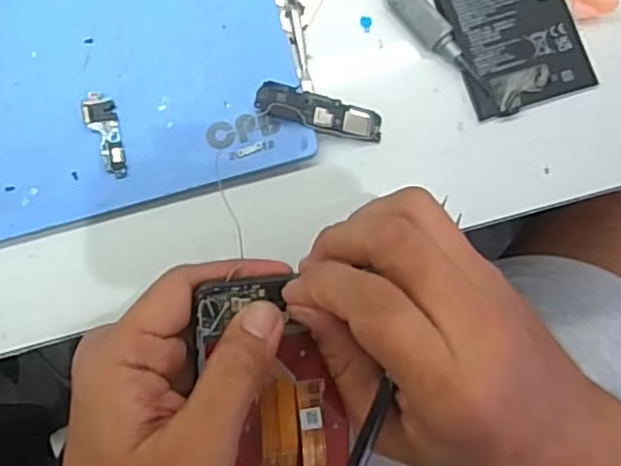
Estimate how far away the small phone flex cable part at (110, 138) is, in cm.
32.4
